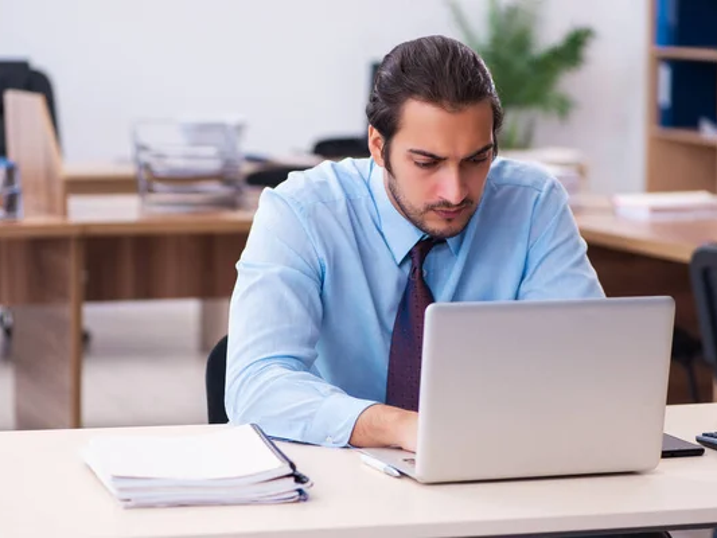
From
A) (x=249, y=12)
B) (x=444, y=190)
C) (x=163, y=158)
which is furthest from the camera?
(x=249, y=12)

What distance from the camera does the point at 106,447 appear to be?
2517 millimetres

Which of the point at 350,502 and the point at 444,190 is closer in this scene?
the point at 350,502

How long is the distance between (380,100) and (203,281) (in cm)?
314

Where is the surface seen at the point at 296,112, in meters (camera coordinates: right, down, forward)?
(-0.32, -0.82, 10.71)

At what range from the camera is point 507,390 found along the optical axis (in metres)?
2.37

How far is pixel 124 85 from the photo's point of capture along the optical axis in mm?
10211

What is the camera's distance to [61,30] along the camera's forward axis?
9993mm

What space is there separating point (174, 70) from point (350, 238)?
23.9 ft

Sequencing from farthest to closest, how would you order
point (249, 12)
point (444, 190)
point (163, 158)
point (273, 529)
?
1. point (249, 12)
2. point (163, 158)
3. point (444, 190)
4. point (273, 529)

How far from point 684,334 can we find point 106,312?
16.5ft

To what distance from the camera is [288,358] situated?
9.69 ft

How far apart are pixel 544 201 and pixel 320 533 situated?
3.98 feet

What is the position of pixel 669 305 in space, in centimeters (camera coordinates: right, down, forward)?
(37, 4, 243)

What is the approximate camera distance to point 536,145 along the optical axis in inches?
440

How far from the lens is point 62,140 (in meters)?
10.1

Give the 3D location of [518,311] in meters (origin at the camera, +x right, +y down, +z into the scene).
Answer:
(0.18, 0.05, 2.35)

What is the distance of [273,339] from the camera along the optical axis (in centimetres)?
295

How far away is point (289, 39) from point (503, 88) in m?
1.13

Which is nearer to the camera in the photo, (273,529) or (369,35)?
(273,529)

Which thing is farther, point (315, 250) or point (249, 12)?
point (249, 12)

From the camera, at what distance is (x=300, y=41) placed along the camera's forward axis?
10.6m

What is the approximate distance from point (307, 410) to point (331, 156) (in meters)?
4.81
